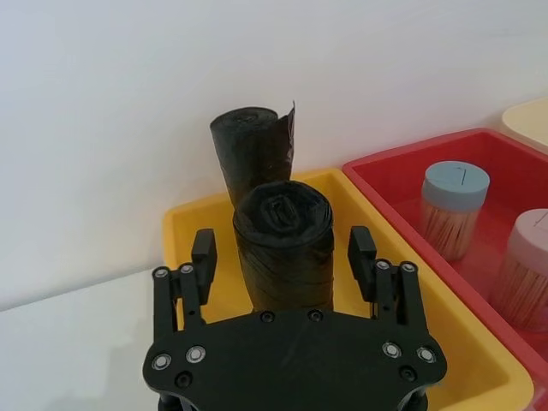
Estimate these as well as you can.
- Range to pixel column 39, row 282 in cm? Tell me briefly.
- Around 34.9 centimetres.
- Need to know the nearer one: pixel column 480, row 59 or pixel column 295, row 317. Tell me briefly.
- Pixel column 295, row 317.
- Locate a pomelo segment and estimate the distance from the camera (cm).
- I can't tell, because I don't see any pomelo segment.
